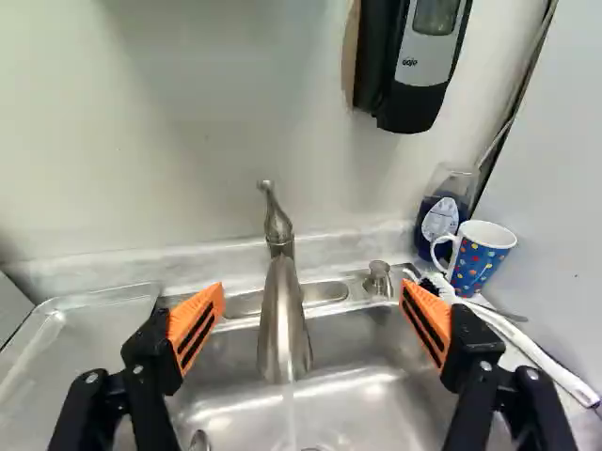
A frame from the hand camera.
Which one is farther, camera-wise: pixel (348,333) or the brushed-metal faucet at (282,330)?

pixel (348,333)

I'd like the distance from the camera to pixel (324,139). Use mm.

406 millimeters

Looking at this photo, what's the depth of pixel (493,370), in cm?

10.3 centimeters

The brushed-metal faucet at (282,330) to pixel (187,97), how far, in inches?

14.1 inches

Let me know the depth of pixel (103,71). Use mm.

296 millimeters

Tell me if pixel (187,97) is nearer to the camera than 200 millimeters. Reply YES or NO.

NO

